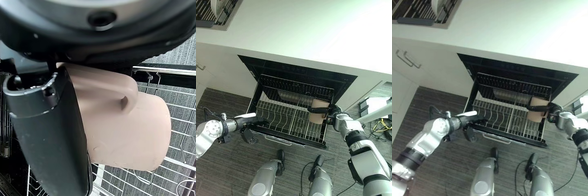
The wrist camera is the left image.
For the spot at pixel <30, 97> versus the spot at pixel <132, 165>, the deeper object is the spot at pixel <132, 165>.
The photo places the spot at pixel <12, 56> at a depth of 0.05 metres.
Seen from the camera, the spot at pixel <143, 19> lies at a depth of 0.05 metres.
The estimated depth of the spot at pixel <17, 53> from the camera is 0.05 metres.
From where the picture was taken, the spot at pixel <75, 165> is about 0.06 metres away.
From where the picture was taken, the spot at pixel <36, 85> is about 0.05 metres away.
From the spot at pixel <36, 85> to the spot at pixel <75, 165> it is 0.05 metres.
